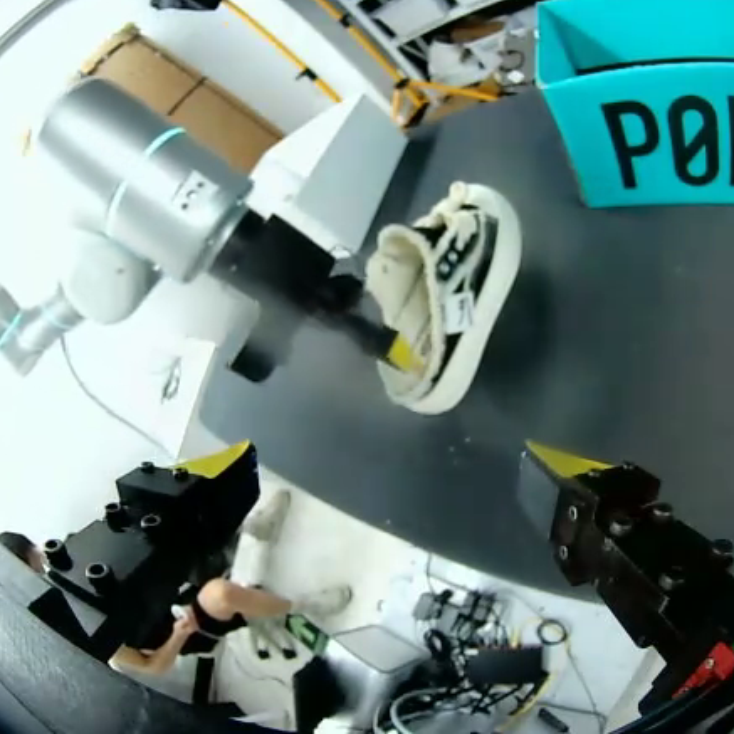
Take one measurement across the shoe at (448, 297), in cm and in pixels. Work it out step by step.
Actual span ≈ 13.7 cm
Opposite edges: (367, 264), (495, 317)
Span in the image = sqrt((495 - 367)^2 + (317 - 264)^2) = 139 px
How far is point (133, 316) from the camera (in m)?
1.242
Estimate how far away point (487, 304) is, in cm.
33.3
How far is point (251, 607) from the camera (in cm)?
86.6
